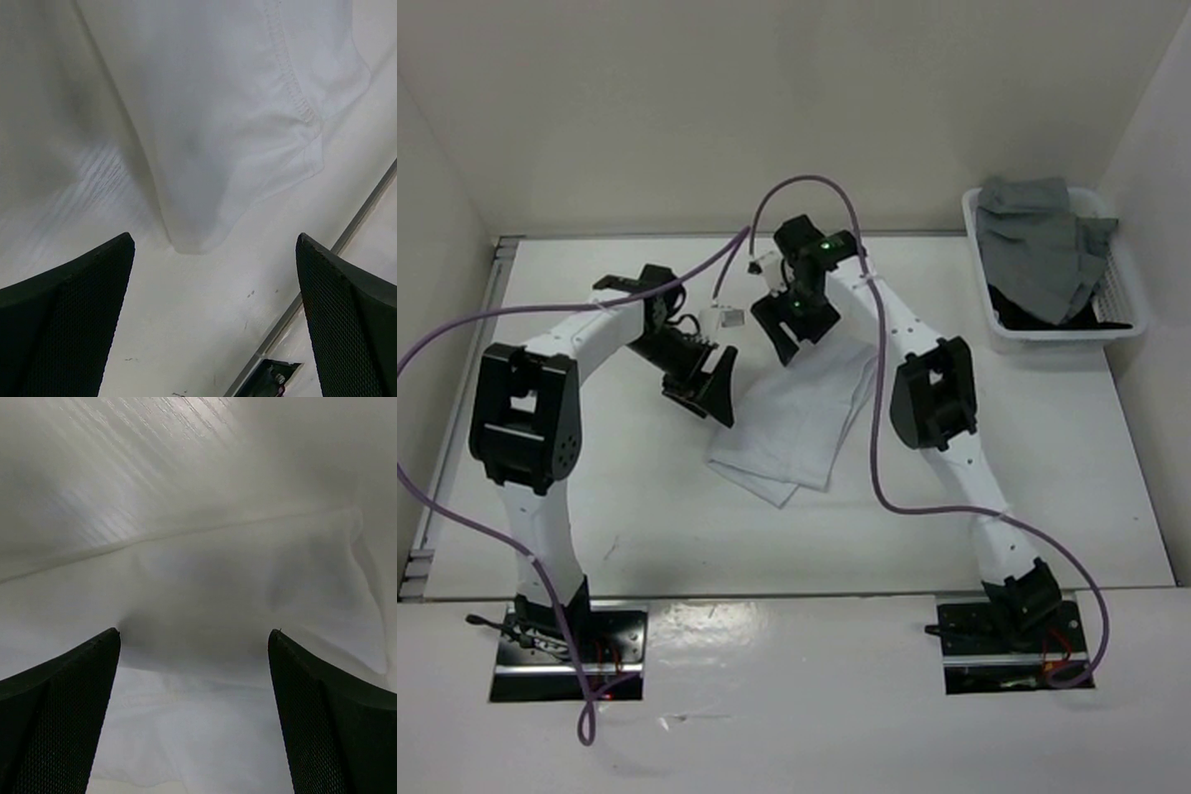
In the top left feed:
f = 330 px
the metal rail near 384,183 fingertip range:
30.3 cm
the clothing near 209,115 fingertip range:
8.0 cm
